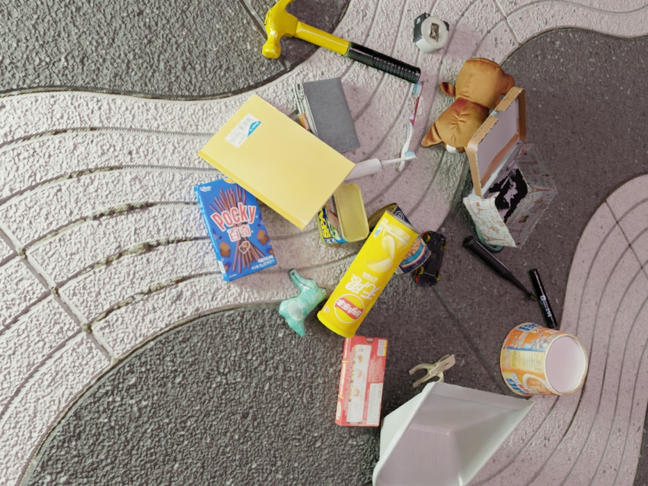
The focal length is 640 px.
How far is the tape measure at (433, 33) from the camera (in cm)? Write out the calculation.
Edge pixels: (426, 13), (426, 53)
Physical size ≈ 7.7 cm
Apparent size = 53 − 13 = 40 px
Distance from the camera = focal length × physical size ÷ apparent size = 640 × 7.7 ÷ 40 = 123.2 cm
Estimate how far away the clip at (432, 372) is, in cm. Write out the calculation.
Edge pixels: (409, 374), (455, 359)
Physical size ≈ 8.9 cm
Apparent size = √((455 − 409)² + (374 − 359)²) = 48 px
Distance from the camera = focal length × physical size ÷ apparent size = 640 × 8.9 ÷ 48 = 118.7 cm
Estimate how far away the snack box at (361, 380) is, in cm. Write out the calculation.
Edge pixels: (365, 336), (356, 426)
Physical size ≈ 15.8 cm
Apparent size = √((365 − 356)² + (426 − 336)²) = 90 px
Distance from the camera = focal length × physical size ÷ apparent size = 640 × 15.8 ÷ 90 = 112.4 cm
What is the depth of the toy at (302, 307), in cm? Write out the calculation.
Edge pixels: (313, 279), (289, 327)
Physical size ≈ 8.8 cm
Apparent size = √((313 − 289)² + (327 − 279)²) = 54 px
Distance from the camera = focal length × physical size ÷ apparent size = 640 × 8.8 ÷ 54 = 104.3 cm
